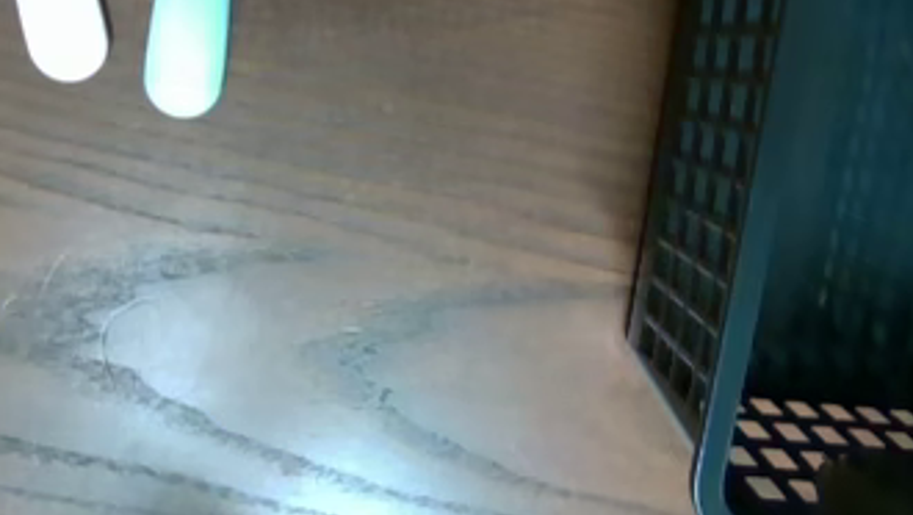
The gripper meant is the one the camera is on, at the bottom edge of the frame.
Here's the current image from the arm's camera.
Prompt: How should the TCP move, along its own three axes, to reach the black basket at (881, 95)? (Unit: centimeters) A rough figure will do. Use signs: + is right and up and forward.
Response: +16, -3, +20

